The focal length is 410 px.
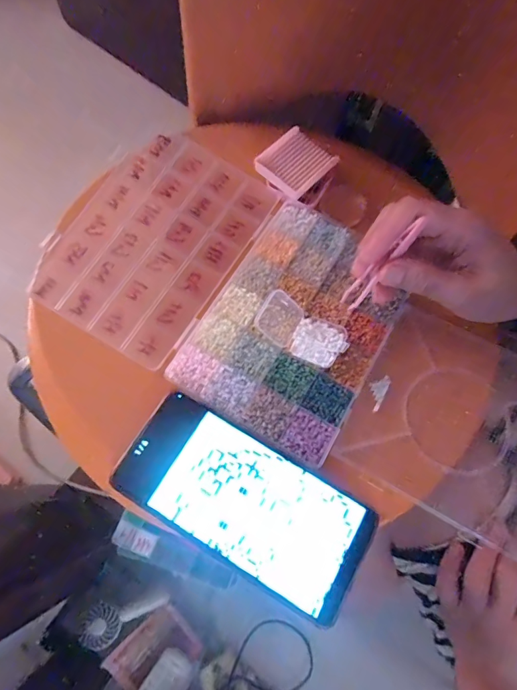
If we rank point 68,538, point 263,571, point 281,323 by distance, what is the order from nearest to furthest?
point 263,571, point 281,323, point 68,538

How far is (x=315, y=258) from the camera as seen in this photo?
1.101 ft

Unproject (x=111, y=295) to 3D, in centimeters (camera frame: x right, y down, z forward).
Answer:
(-11.6, -3.9, 32.2)

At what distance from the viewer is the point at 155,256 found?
33.3cm

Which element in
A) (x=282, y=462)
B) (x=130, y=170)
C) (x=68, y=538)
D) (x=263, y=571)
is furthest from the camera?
(x=68, y=538)

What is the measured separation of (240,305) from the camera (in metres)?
0.321

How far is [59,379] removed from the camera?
0.979 ft

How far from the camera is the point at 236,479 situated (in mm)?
274

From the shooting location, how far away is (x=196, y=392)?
11.69 inches

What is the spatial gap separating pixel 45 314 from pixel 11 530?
376 millimetres

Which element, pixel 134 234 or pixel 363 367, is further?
pixel 134 234

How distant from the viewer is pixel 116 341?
308 millimetres

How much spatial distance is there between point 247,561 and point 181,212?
0.880 feet

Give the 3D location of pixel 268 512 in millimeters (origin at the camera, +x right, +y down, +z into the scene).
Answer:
(6, 110, 268)

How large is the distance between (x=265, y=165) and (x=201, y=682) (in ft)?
2.183

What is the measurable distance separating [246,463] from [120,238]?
0.678 feet

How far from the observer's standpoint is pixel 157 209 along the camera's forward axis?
0.344 m

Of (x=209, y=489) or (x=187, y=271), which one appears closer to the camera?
(x=209, y=489)

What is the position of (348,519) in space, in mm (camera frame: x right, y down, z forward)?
(59, 114, 266)

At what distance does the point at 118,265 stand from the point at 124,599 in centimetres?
49.1

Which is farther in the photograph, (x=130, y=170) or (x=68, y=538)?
(x=68, y=538)

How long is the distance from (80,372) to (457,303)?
0.881 ft

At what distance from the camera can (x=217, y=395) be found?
0.973 ft
